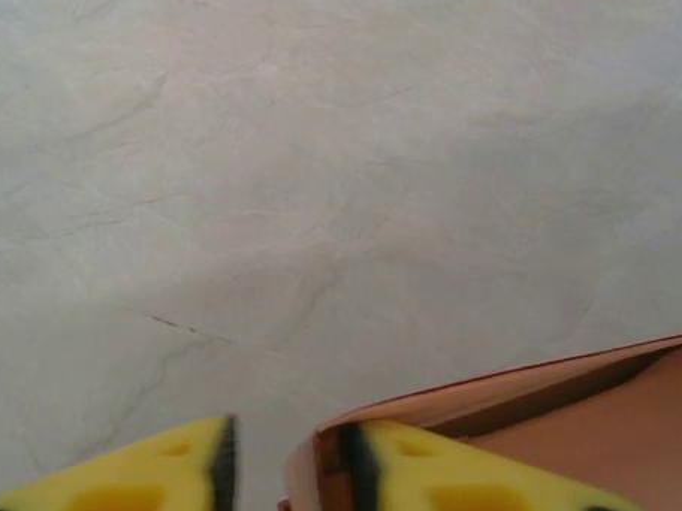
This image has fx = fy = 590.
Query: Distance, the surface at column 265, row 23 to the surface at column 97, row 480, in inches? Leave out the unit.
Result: 11.9
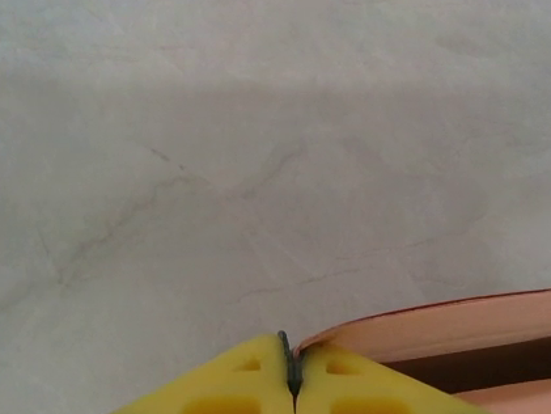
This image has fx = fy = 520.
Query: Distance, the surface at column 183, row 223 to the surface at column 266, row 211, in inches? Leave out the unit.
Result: 1.5
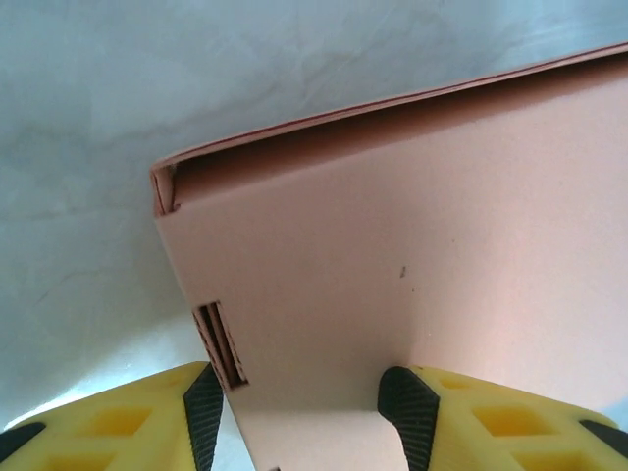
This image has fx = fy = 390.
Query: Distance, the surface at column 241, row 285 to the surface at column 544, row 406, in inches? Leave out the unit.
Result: 2.3
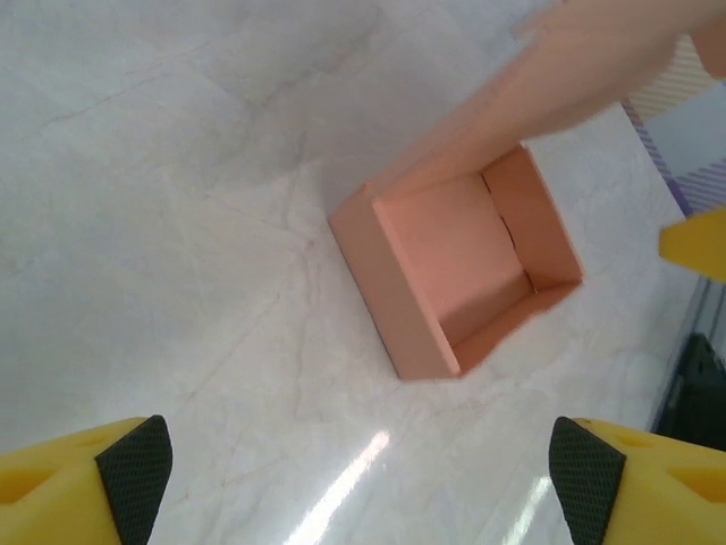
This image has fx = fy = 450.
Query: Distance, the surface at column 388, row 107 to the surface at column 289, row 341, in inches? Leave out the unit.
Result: 7.0
